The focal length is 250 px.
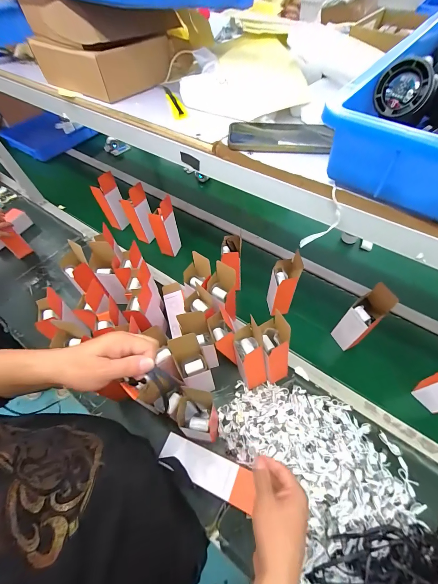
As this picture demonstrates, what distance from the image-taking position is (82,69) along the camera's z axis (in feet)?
1.494

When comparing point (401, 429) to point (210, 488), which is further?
point (401, 429)

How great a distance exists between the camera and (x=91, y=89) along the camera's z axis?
49.0cm

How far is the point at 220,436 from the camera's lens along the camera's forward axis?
2.084 feet

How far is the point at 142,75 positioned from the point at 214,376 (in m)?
0.707

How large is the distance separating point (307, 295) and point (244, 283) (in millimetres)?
228

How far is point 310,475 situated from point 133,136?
0.772m

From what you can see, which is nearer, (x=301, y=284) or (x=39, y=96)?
(x=39, y=96)

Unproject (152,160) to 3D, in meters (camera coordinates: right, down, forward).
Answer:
(-0.341, -0.705, 1.346)

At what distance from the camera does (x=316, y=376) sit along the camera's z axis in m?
0.704

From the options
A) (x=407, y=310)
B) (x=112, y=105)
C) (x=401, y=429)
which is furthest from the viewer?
(x=407, y=310)

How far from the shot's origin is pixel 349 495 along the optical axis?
1.703 feet

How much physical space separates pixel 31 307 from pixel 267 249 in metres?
0.967

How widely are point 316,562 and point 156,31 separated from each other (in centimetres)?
106.8

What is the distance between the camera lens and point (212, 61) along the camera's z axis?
17.07 inches

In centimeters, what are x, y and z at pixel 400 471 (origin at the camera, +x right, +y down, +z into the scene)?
(42.2, 41.2, 57.1)

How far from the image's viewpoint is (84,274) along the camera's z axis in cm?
72.9

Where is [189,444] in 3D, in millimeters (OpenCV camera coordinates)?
(-60, 339, 589)

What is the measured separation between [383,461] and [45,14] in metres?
1.086

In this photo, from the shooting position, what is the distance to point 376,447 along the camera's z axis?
0.598 meters

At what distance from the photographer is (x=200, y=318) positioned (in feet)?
1.921

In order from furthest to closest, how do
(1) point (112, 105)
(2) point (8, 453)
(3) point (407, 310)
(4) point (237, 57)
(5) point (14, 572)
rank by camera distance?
(3) point (407, 310) → (1) point (112, 105) → (4) point (237, 57) → (2) point (8, 453) → (5) point (14, 572)

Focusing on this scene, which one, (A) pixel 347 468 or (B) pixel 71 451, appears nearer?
(B) pixel 71 451
